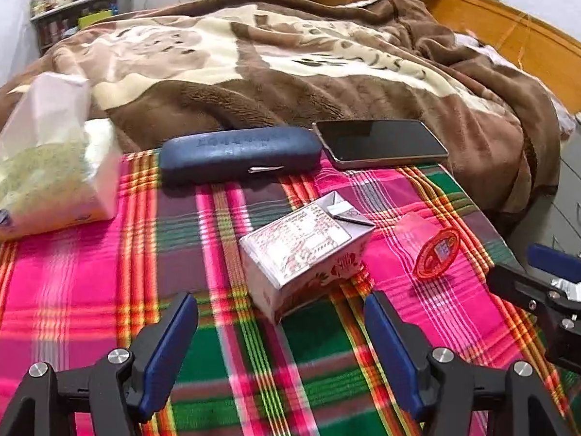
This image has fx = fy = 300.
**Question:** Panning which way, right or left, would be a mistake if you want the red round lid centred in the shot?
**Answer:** left

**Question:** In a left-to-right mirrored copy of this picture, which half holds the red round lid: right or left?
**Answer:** left

